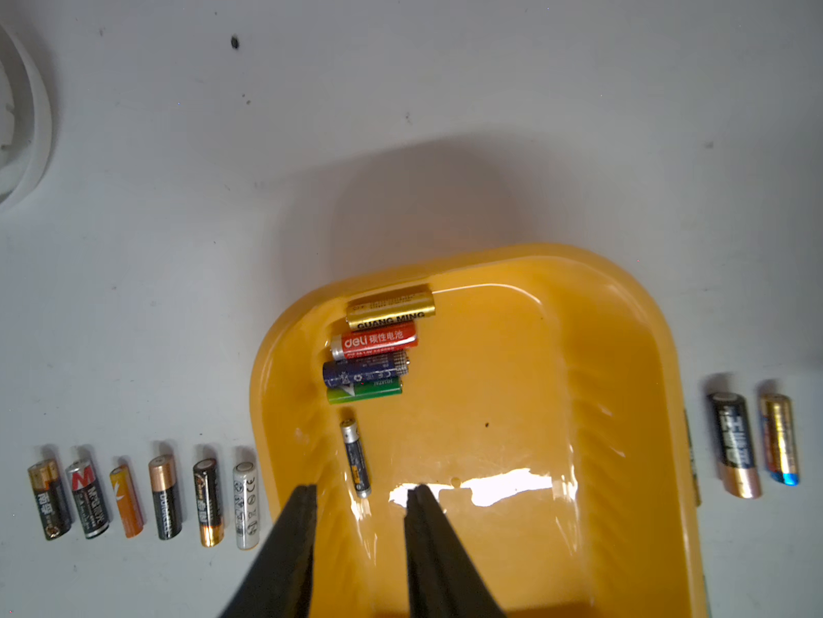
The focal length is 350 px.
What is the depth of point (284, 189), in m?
0.201
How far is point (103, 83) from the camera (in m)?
0.209
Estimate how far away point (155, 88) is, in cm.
20.5
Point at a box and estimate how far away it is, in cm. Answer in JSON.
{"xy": [512, 412], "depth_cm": 19.5}
